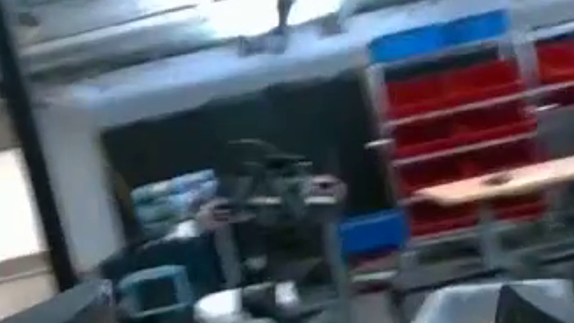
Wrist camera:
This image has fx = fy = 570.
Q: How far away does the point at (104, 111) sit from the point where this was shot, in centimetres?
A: 543.4 centimetres
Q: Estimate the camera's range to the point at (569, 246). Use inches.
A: 106.1 inches
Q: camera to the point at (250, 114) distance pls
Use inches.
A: 209.4 inches
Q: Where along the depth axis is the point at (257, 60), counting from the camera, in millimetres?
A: 5411 millimetres
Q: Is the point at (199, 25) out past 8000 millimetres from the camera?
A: nope
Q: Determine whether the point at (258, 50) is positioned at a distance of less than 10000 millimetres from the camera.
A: yep
